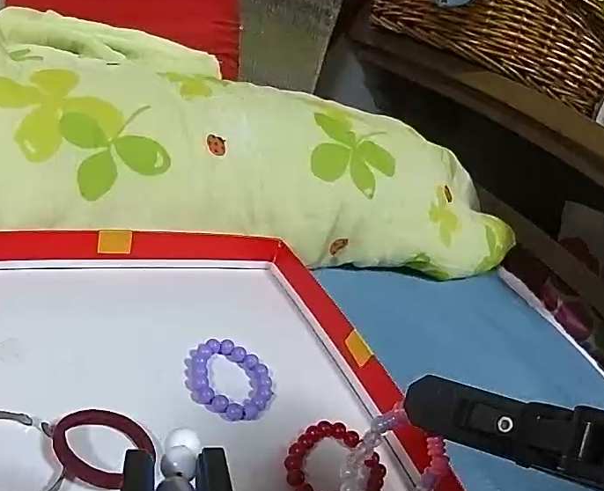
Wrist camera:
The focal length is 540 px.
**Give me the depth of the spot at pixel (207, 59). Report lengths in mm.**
About 716 mm.

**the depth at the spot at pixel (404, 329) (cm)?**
About 46.7 cm.

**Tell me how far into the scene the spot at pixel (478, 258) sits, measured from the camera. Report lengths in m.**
About 0.625 m.

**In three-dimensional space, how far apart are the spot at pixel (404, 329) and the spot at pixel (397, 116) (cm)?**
About 85.1 cm.

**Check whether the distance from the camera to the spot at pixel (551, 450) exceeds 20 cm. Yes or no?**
No.

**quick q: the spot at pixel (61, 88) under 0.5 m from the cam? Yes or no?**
Yes.

